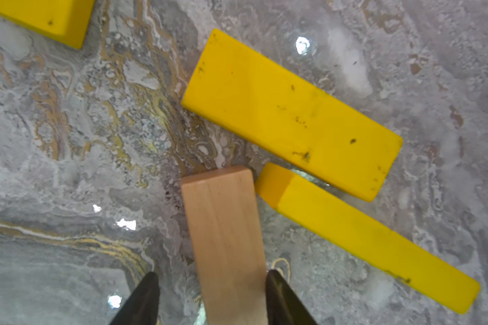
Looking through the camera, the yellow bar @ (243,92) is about 8.7 centimetres away.
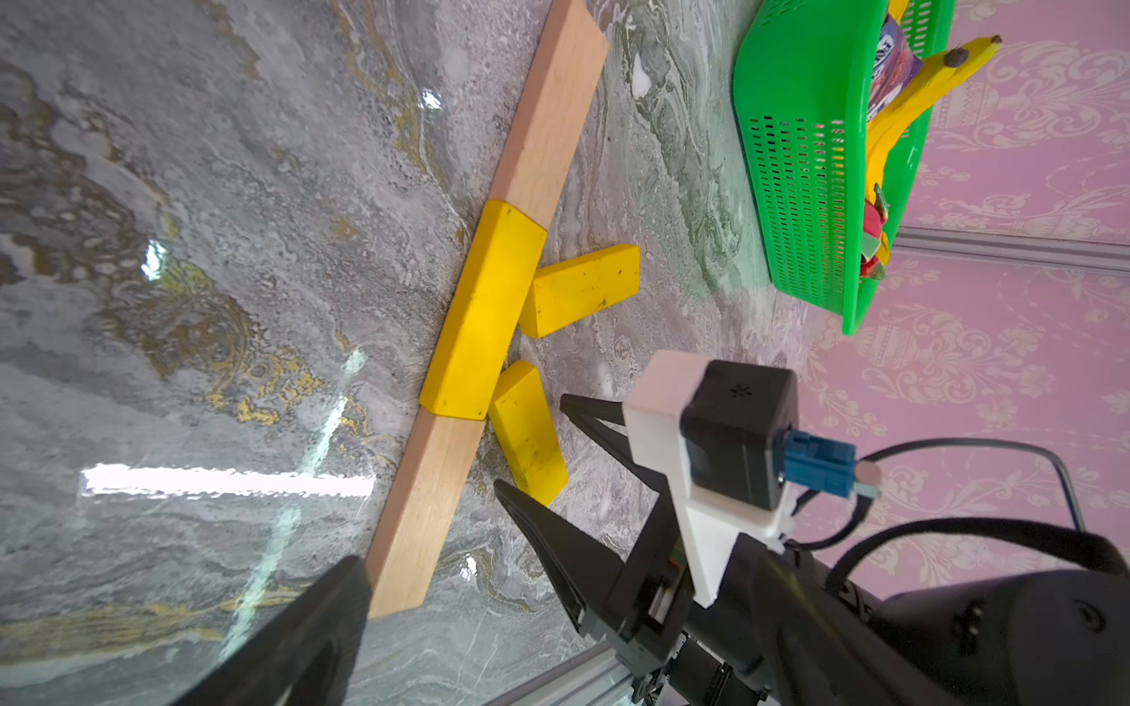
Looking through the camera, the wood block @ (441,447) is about 17.7 centimetres away.
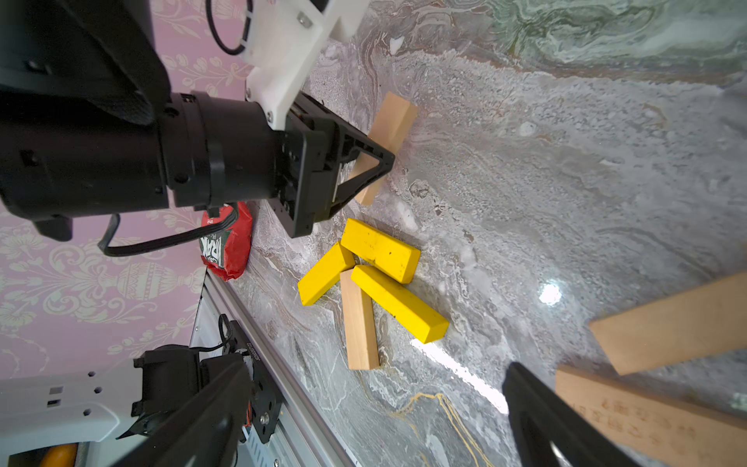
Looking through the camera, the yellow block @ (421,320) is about 19.3 centimetres away.
